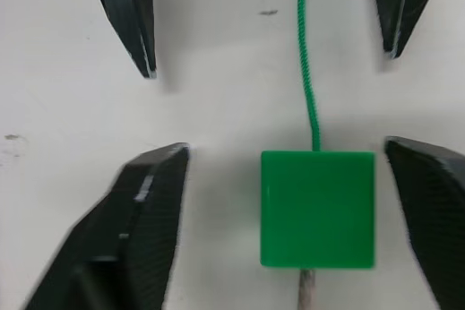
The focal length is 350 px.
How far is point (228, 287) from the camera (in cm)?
10.3
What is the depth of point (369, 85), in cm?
11.6
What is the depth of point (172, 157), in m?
0.09
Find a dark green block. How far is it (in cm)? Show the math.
Pixel: (317, 219)
Edges: (317, 267), (318, 152)
Size in pixels = √((318 − 317)² + (267 − 152)²) = 115 px
True size ≈ 2.9 cm
Depth = focal length × true size ÷ size in pixels = 350 × 2.9 ÷ 115 = 8.8 cm
